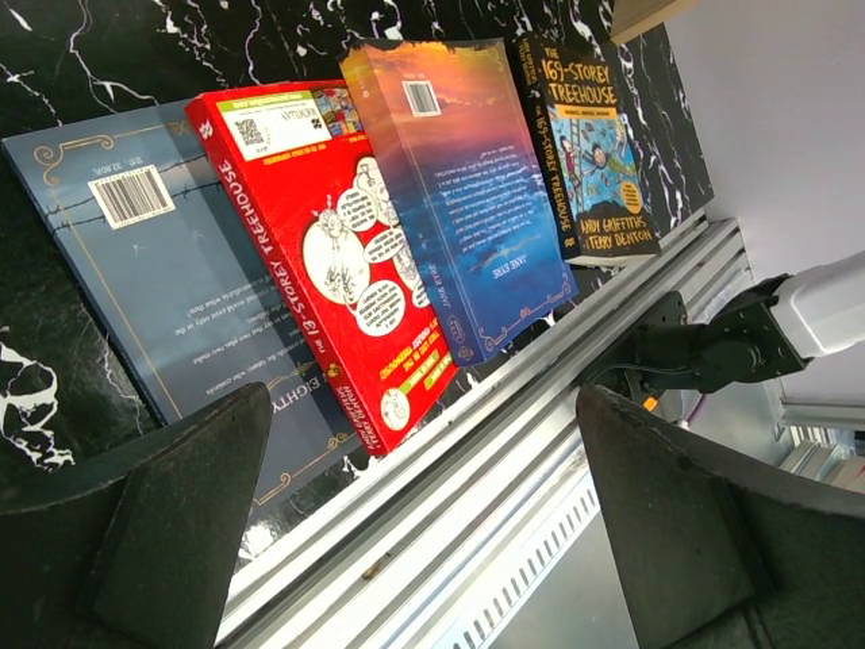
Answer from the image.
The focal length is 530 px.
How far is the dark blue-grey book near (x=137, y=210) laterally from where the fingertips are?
Left 141 millimetres.
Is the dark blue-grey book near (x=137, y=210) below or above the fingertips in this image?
Above.
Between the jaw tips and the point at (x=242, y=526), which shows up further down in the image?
The point at (x=242, y=526).
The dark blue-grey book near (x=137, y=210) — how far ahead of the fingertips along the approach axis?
123 millimetres.
